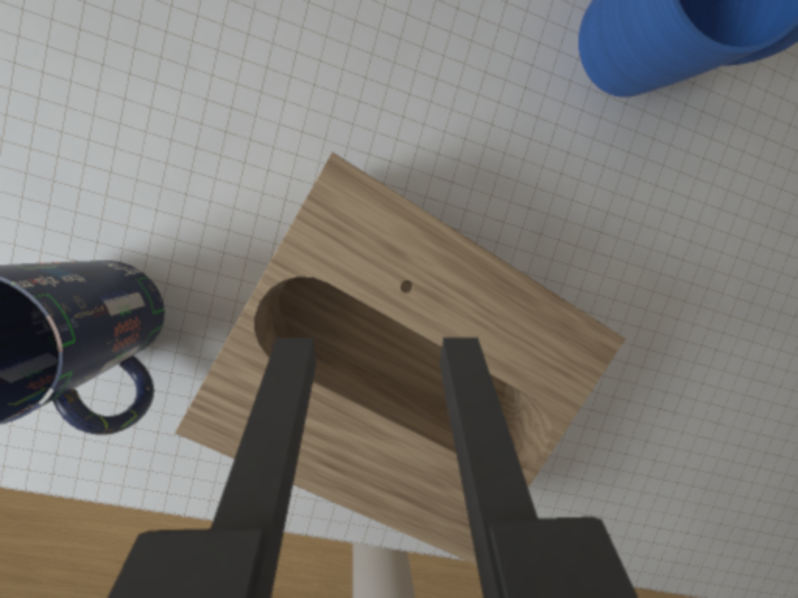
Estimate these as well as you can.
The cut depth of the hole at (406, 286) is 0.5 cm.
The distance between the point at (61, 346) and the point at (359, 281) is 13.6 cm.
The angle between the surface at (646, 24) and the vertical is 3 deg.
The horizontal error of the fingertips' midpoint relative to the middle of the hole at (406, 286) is 2.3 cm.
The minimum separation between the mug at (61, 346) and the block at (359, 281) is 2.9 cm.
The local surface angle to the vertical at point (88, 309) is 1 deg.
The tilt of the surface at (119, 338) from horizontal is 89 deg.
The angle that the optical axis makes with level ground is 79 deg.
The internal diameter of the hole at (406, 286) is 0.7 cm.
